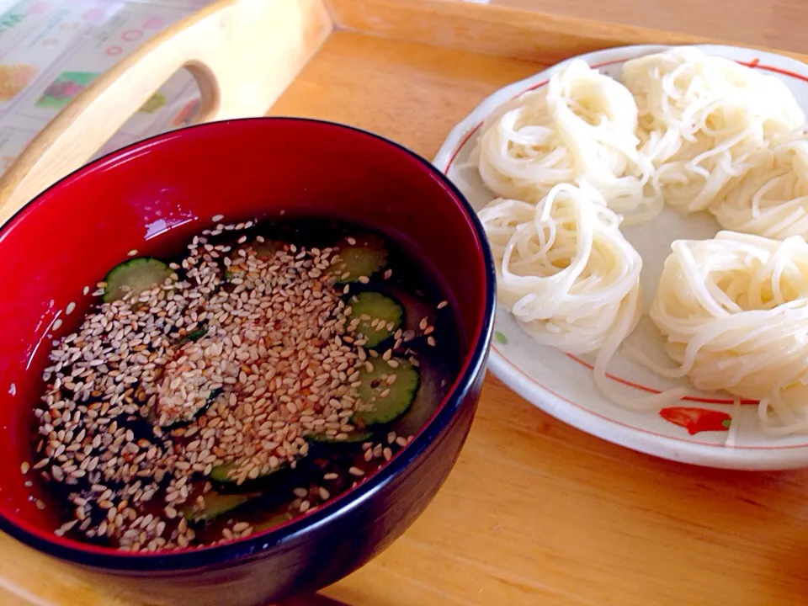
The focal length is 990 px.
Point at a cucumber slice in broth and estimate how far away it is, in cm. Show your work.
Pixel: (135, 278)
Edge pixels: (103, 289), (167, 265)
Size in pixels = √((167 − 103)² + (289 − 265)²) = 68 px
Actual size ≈ 2.1 cm
Distance = focal length × actual size ÷ size in pixels = 990 × 2.1 ÷ 68 = 30.6 cm
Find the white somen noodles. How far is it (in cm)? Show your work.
Pixel: (568, 275)
Edge pixels: (521, 201), (649, 406)
Size in pixels = √((649 − 521)² + (406 − 201)²) = 242 px
Actual size ≈ 7.7 cm
Distance = focal length × actual size ÷ size in pixels = 990 × 7.7 ÷ 242 = 31.5 cm
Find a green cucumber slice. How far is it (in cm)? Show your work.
Pixel: (233, 481)
Edge pixels: (208, 476), (304, 455)
Size in pixels = √((304 − 208)² + (476 − 455)²) = 98 px
Actual size ≈ 2.5 cm
Distance = focal length × actual size ÷ size in pixels = 990 × 2.5 ÷ 98 = 25.3 cm
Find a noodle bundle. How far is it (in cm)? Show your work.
Pixel: (567, 142)
Edge pixels: (481, 134), (651, 167)
Size in pixels = √((651 − 481)² + (167 − 134)²) = 173 px
Actual size ≈ 6.1 cm
Distance = focal length × actual size ÷ size in pixels = 990 × 6.1 ÷ 173 = 34.9 cm
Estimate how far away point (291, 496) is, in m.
0.25
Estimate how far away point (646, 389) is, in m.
0.29
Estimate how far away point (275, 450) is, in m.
0.26
